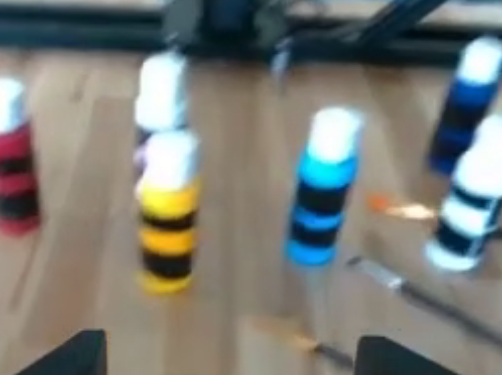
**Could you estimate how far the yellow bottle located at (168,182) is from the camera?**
35.2 centimetres

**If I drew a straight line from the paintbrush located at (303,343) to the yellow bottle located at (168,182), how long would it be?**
12.0 centimetres

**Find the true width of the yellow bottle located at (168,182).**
3.2 centimetres

